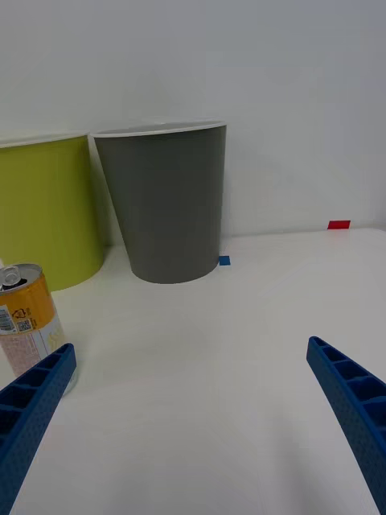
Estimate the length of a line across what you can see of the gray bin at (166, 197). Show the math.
Real size ~ 16.3 cm
Edges: (114, 205), (221, 201)
Size in pixels = sqrt((221 - 114)**2 + (205 - 201)**2) = 107 px
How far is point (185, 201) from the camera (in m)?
0.441
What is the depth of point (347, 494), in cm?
21.9
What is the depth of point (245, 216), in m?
0.646
